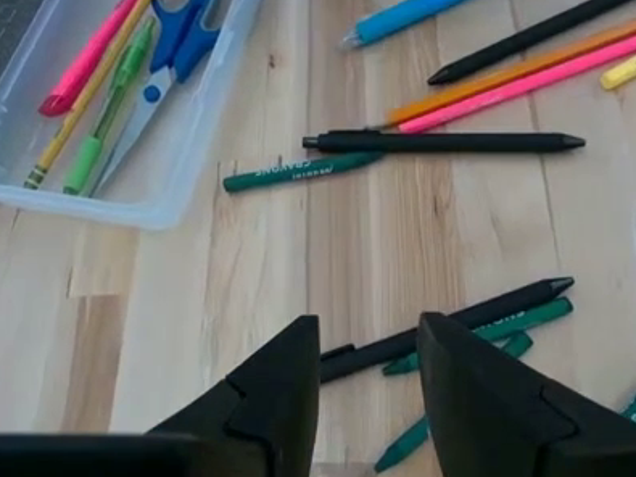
Q: If the camera faces along -z, as in OpenGL, which would have the larger z coordinate, the green pen at pixel (x=536, y=316) or the tray already blue-handled scissors at pixel (x=194, y=20)?
A: the tray already blue-handled scissors B: the green pen
A: B
Q: Along the camera's left-right direction, which way would the green pen at pixel (x=536, y=316) have to move to get farther from the tray already blue-handled scissors at pixel (x=194, y=20): right or left?
A: right B: left
A: A
Q: If pixel size alone were used to judge real size, would that method overestimate or underestimate the green pen at pixel (x=536, y=316) relative to the tray already blue-handled scissors at pixel (x=194, y=20)?
A: overestimate B: underestimate
A: A
Q: If the gripper pushed the green pen at pixel (x=536, y=316) sideways away from itself, which way would the green pen at pixel (x=536, y=316) slide, right or left, from the camera's view?
A: left B: right
A: B
Q: Suppose a half-photo thumbnail must exclude the pink marker at pixel (x=493, y=97). Which half, right or left, should it show?
A: left B: right
A: A
Q: If a horizontal line swept up the image from its bottom edge, which would it touch first, the green pen at pixel (x=536, y=316) or the pink marker at pixel (x=493, y=97)?
A: the green pen B: the pink marker
A: A
